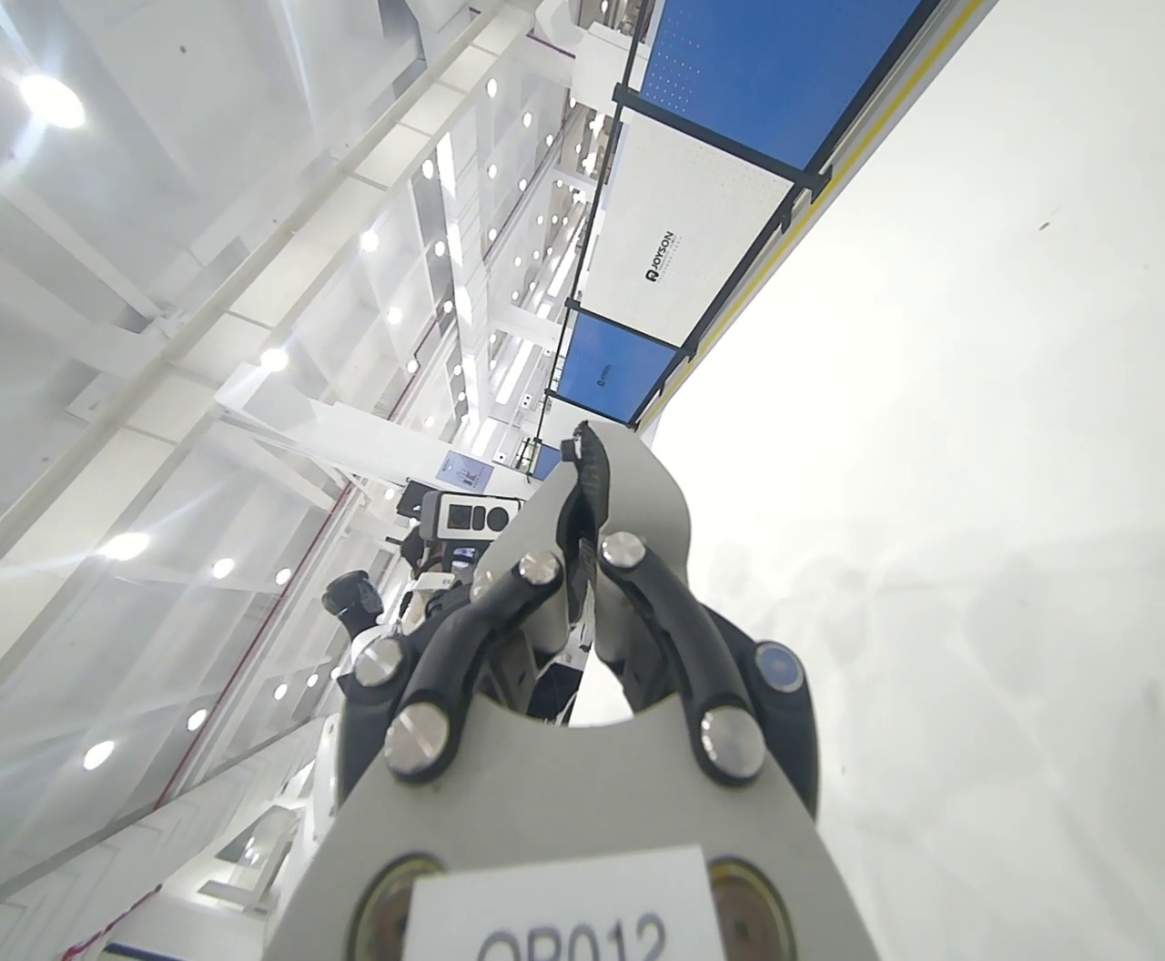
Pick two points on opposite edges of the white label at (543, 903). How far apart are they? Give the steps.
Physical size ≈ 3.4 cm
Endpoints: (411, 903), (712, 903)
Size in the image = 712 - 411 = 301 px
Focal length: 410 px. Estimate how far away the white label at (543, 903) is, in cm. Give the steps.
Distance from the camera = focal length · physical size / size in the image = 410 · 3.4 / 301 = 4.6 cm
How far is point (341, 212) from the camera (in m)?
3.95
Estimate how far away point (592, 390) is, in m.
3.92
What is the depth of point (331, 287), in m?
4.33
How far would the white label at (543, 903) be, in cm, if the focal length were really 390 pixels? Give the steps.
Distance from the camera = focal length · physical size / size in the image = 390 · 3.4 / 301 = 4.4 cm
